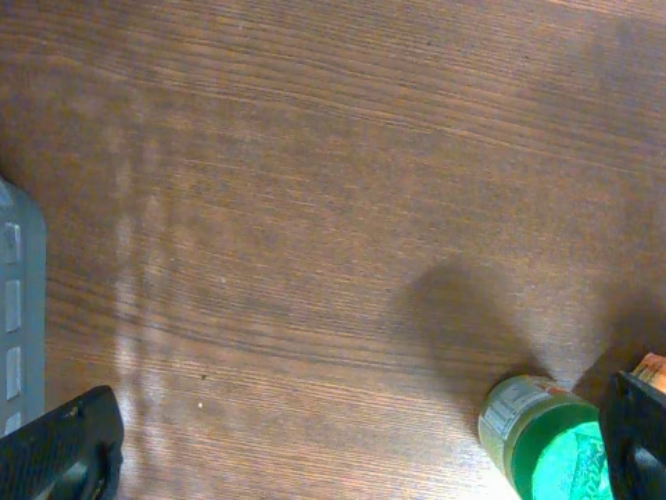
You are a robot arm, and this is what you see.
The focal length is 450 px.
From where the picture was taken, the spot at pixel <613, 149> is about 30.2 centimeters away.
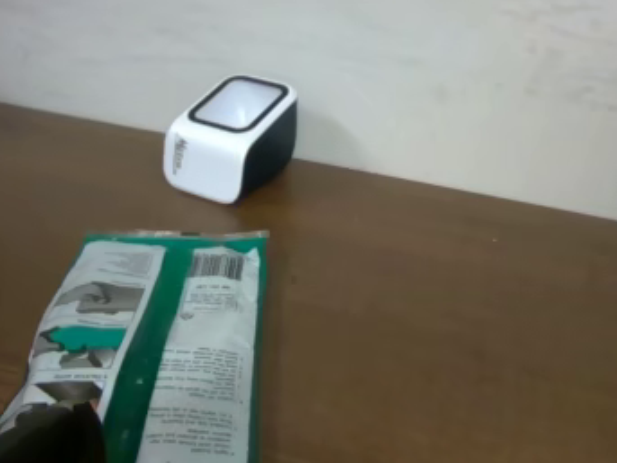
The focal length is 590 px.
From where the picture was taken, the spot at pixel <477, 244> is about 51.5 centimeters away.
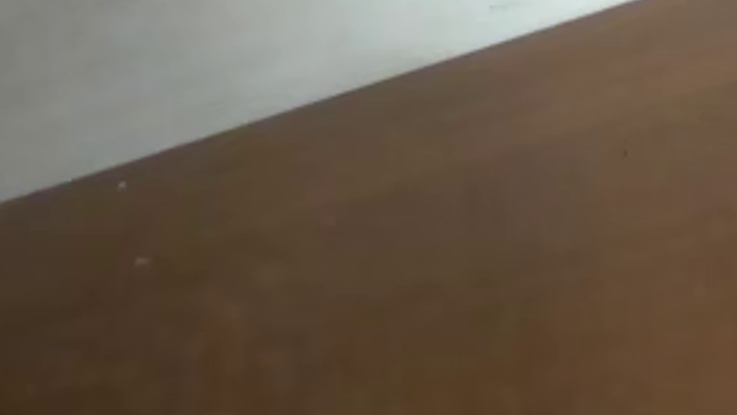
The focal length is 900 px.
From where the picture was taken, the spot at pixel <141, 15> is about 64.4 centimeters away.
